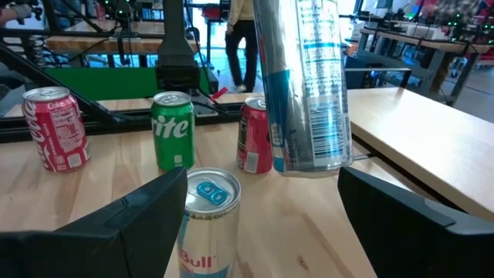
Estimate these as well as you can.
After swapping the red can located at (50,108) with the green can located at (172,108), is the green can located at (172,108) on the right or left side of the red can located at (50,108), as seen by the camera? Left
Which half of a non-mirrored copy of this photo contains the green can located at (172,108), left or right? Left
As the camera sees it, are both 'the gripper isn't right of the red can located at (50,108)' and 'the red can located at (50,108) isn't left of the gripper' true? No
